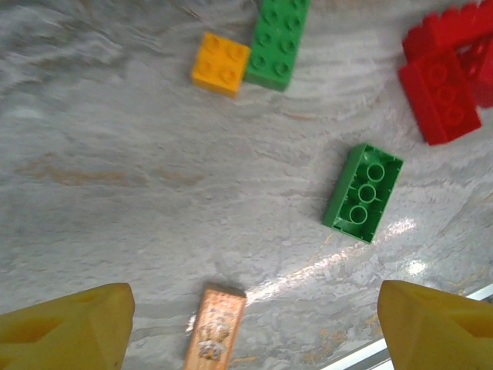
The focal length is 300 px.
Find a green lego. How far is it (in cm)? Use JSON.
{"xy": [280, 27], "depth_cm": 20.2}
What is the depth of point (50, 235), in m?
0.20
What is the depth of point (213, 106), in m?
0.22
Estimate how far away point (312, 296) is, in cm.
22.6
